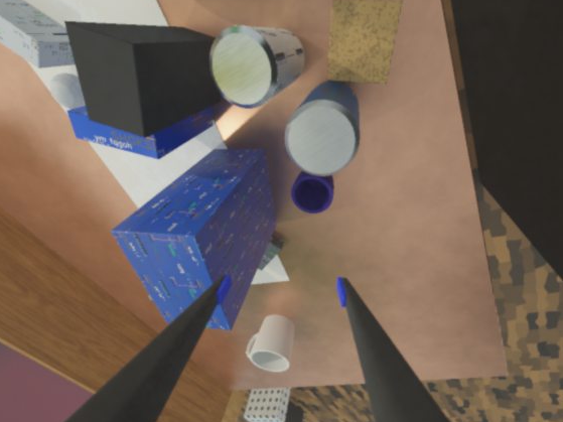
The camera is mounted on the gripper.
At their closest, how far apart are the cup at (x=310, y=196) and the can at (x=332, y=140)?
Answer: 2.8 cm
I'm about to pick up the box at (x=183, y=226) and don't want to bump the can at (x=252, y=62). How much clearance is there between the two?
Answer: 8.2 cm
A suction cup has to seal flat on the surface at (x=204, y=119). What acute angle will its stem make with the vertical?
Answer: 90°
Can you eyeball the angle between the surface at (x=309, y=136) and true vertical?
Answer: 90°
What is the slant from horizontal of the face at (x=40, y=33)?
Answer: 90°
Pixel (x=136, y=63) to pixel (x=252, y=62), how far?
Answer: 8.1 cm
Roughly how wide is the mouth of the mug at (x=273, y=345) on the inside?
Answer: 7.7 cm
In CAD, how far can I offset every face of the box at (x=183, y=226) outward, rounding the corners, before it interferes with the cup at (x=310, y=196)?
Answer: 4.4 cm
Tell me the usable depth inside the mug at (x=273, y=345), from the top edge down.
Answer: 8.0 cm
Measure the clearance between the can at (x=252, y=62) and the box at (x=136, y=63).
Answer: 4.2 cm
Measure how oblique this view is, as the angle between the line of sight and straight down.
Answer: 35°
